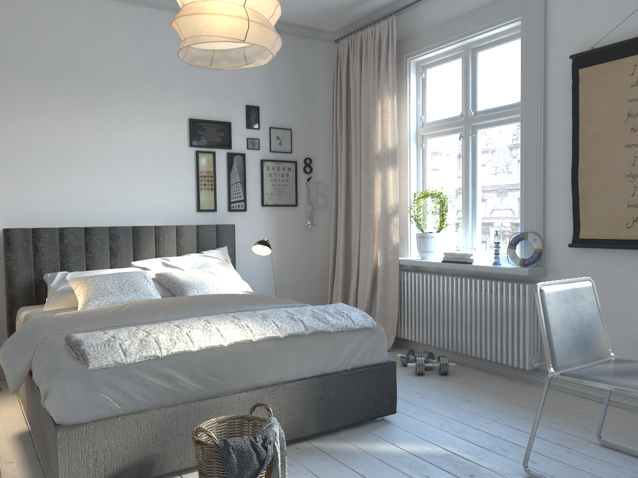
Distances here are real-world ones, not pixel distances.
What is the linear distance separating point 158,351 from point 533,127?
2.66 m

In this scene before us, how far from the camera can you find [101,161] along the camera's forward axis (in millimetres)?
4162

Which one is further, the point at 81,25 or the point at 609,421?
the point at 81,25

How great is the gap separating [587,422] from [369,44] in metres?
3.22

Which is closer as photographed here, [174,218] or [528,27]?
[528,27]

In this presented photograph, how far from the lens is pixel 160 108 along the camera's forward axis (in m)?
4.39

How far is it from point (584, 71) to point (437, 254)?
64.8 inches

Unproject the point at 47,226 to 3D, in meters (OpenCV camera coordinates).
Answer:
(-1.95, -0.17, 3.98)

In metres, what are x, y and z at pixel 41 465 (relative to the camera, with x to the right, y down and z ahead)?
(-1.24, 0.97, 2.46)

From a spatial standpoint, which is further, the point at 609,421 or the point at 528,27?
the point at 528,27

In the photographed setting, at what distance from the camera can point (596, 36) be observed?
3.16m

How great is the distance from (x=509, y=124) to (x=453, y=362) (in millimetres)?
1755

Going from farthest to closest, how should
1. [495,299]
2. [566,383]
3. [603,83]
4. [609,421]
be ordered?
[495,299], [566,383], [603,83], [609,421]

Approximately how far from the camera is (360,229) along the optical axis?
15.3 ft

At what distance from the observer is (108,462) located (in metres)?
2.14

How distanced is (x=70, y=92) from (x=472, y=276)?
10.5 feet

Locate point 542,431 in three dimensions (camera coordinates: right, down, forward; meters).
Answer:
(1.12, 0.91, 2.75)

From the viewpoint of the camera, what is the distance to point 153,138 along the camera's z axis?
4.37 m

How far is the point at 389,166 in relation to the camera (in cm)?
440

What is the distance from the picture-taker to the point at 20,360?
265cm

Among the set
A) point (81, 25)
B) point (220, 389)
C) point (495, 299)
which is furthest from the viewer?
point (81, 25)

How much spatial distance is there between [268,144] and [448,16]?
1.82 m

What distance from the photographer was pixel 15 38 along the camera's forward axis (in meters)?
3.83
